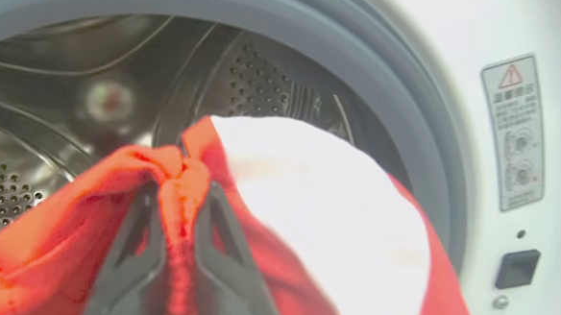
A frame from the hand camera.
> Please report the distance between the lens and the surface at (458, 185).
253 mm.
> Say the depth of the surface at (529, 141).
258 mm.
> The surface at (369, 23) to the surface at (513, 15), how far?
68 mm.
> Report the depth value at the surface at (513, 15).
223 mm.
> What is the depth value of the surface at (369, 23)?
200 mm.
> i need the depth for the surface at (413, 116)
224 mm.
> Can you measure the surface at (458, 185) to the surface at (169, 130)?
424 mm.
